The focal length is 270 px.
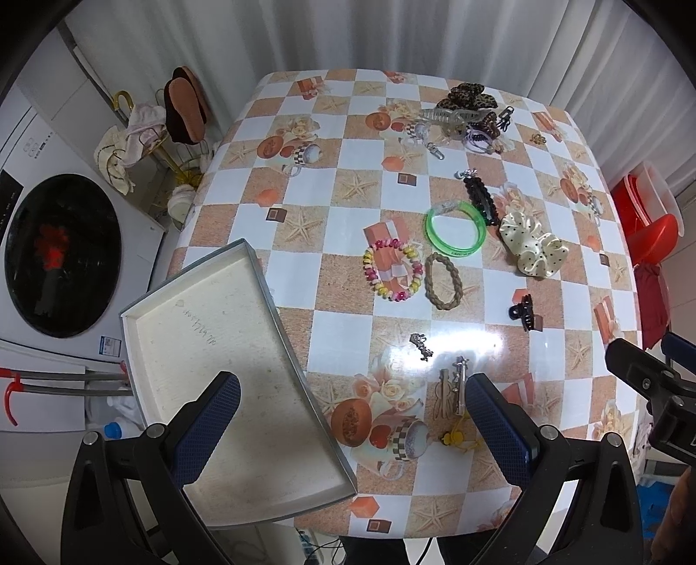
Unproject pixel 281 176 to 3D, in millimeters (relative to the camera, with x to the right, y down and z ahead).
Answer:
(-97, -168, 338)

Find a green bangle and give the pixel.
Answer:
(455, 233)

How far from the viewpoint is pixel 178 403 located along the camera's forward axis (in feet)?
0.84

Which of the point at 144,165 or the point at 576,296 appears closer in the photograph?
the point at 576,296

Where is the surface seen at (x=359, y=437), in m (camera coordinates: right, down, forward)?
(0.009, 0.145, 0.251)

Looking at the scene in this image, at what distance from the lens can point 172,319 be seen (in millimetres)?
283

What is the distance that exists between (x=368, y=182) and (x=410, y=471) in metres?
0.35

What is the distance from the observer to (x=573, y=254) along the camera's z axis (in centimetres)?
29.2

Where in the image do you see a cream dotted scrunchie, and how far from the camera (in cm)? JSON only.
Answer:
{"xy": [533, 248], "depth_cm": 25.7}

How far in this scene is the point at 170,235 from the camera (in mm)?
968

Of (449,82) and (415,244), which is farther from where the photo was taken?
(449,82)

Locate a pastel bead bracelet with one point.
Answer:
(392,271)

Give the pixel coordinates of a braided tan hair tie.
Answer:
[444, 281]

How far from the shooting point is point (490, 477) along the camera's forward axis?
22.6 centimetres

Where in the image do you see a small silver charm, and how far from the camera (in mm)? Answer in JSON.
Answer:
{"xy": [420, 341], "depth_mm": 274}

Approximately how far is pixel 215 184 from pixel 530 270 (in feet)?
1.46

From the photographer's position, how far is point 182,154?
0.87 m

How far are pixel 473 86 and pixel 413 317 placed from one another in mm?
414

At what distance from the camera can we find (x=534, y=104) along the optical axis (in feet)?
1.26

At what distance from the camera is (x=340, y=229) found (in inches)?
12.31

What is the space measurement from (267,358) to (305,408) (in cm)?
6.6

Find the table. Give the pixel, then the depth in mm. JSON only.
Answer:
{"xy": [339, 204], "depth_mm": 322}

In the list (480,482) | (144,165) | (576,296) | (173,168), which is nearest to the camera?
(480,482)
